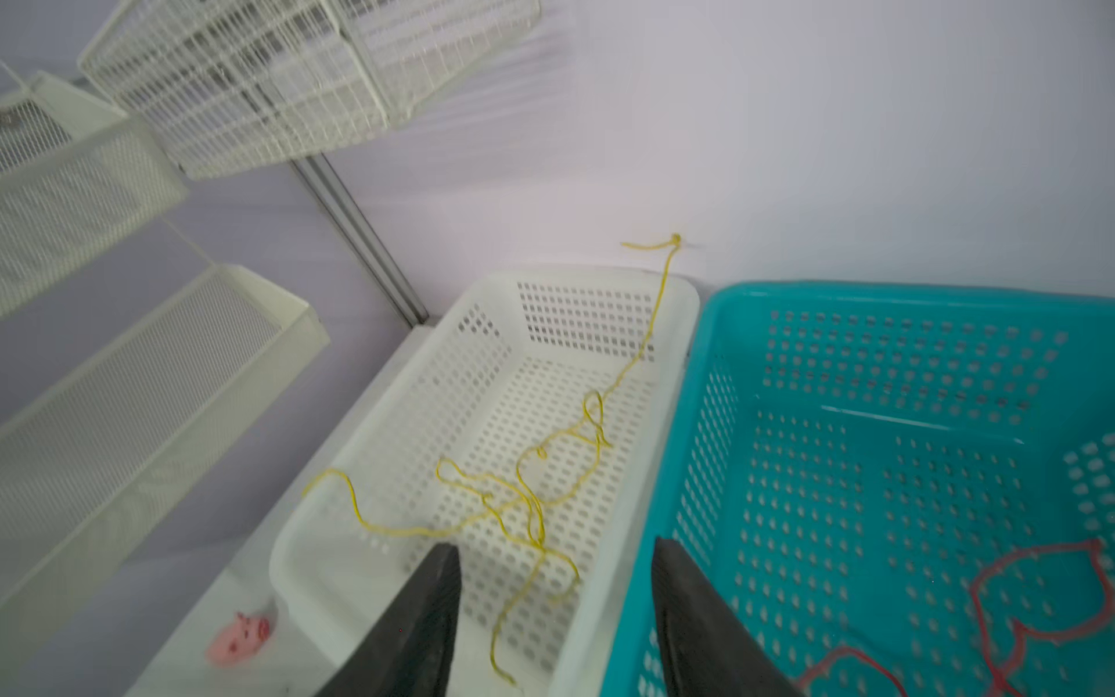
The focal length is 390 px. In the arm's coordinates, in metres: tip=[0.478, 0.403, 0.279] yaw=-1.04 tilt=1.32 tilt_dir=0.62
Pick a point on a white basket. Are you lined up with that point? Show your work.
White basket: pixel (672, 387)
Where the gripper would land if lowered vertically: (647, 682)
Offset right in the image ≈ 0.052 m
Offset up in the image ≈ 0.155 m
Image right, in the arm's axes = (cos(yaw), sin(yaw)) = (cos(-1.04), sin(-1.04)) = (0.506, -0.862)
Image up, in the arm's axes = (-sin(yaw), cos(yaw)) = (0.862, 0.506)
Move = offset right * image right + offset up * image up = 0.052 * (0.506, -0.862) + 0.155 * (0.862, 0.506) = (0.160, 0.034) m
New position = tip + move = (0.478, 0.403) + (0.160, 0.034) = (0.638, 0.437) m
Distance to move = sqrt(0.160^2 + 0.034^2) = 0.164 m
Lined up (within 0.02 m)? 0.164 >= 0.02, so no
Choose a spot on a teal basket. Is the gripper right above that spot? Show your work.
Teal basket: pixel (905, 291)
Where the gripper would land if lowered vertically: (647, 682)
Offset right in the image ≈ 0.225 m
Offset up in the image ≈ 0.190 m
Image right, in the arm's axes = (cos(yaw), sin(yaw)) = (cos(-1.04), sin(-1.04)) = (0.506, -0.862)
Image up, in the arm's axes = (-sin(yaw), cos(yaw)) = (0.862, 0.506)
Move = offset right * image right + offset up * image up = 0.225 * (0.506, -0.862) + 0.190 * (0.862, 0.506) = (0.278, -0.098) m
New position = tip + move = (0.478, 0.403) + (0.278, -0.098) = (0.756, 0.305) m
Distance to move = sqrt(0.278^2 + (-0.098)^2) = 0.295 m
Lined up (within 0.02 m)? 0.295 >= 0.02, so no
